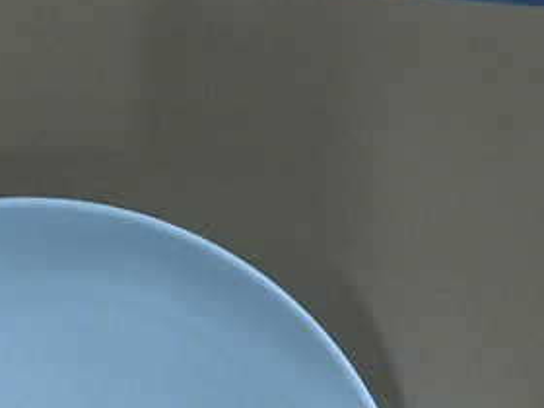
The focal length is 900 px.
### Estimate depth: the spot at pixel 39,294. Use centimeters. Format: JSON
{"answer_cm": 29.3}

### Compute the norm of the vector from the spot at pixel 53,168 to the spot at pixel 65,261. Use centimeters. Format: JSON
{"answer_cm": 3.1}

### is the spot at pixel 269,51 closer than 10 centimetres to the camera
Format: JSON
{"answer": false}

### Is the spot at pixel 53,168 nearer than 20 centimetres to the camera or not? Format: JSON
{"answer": false}

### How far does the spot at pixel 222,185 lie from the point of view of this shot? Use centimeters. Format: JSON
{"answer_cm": 29.0}

